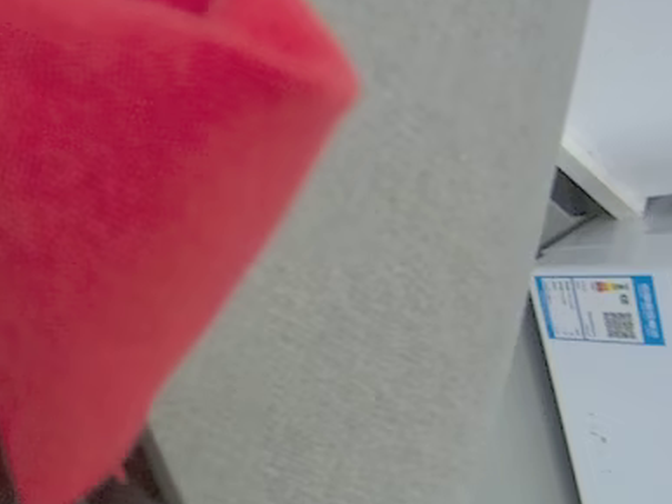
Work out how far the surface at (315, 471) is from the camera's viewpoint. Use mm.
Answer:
about 256 millimetres
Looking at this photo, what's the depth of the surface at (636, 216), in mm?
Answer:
about 953 millimetres
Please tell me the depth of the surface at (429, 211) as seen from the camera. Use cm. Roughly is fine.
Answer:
about 30 centimetres
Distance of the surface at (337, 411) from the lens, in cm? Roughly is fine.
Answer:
about 27 centimetres
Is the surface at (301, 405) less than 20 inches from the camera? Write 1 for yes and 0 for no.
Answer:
1
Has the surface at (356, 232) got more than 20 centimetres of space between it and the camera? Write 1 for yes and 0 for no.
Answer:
1
